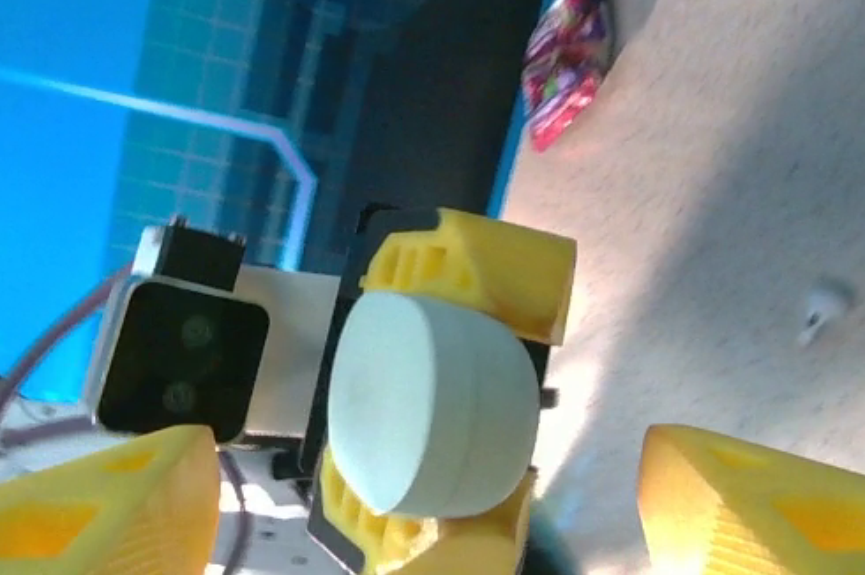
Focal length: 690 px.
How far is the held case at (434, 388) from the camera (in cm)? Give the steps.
True size ≈ 3.8 cm
Endpoints: (422, 517), (444, 300)
Apparent size = sqrt((444 - 422)^2 + (517 - 300)^2) = 218 px
Depth = focal length * true size / apparent size = 690 * 3.8 / 218 = 12.0 cm
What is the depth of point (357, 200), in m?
0.790
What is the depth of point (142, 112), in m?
0.723
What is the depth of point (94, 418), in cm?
17.3
